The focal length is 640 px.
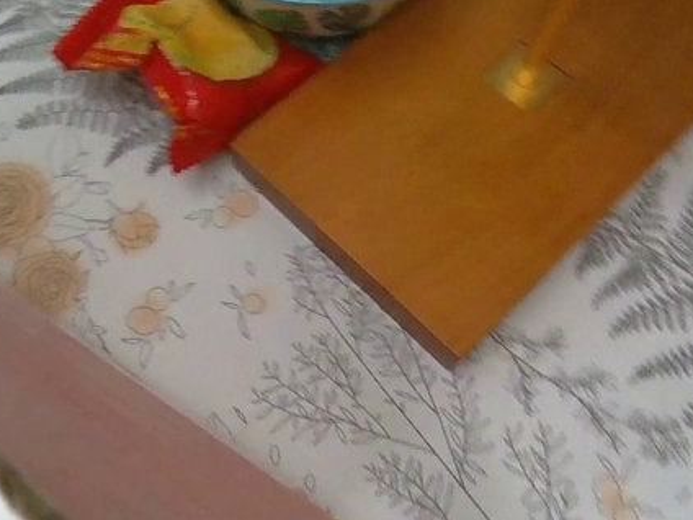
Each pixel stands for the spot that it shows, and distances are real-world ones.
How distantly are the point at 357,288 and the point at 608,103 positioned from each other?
0.12 m

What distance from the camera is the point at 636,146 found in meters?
0.26

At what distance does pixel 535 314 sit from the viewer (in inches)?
9.64

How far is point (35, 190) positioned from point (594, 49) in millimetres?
235

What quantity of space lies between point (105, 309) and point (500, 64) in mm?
184

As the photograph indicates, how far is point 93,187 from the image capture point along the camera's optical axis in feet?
0.85

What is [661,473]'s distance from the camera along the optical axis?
0.734 ft

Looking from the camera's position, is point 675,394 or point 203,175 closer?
point 675,394

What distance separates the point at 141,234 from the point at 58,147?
57 millimetres

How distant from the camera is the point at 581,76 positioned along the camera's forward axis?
10.50 inches

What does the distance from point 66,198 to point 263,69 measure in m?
0.10

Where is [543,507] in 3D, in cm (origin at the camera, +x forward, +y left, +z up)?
(21.7, -6.7, -8.5)

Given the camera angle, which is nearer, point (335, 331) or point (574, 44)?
point (335, 331)

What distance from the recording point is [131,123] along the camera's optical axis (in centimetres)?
27.2

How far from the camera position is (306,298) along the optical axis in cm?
24.4

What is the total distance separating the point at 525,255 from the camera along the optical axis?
23.5 cm

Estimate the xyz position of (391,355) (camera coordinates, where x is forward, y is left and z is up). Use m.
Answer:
(0.236, -0.016, -0.036)

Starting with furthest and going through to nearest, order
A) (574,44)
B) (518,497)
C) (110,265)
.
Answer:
(574,44) > (110,265) > (518,497)

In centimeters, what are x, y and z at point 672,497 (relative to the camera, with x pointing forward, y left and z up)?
(22.1, -11.2, -8.2)

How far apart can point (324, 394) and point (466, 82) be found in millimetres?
135

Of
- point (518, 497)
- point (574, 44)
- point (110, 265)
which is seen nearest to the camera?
point (518, 497)

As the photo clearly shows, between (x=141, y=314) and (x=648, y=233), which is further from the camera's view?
(x=648, y=233)

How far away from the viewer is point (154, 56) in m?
0.24
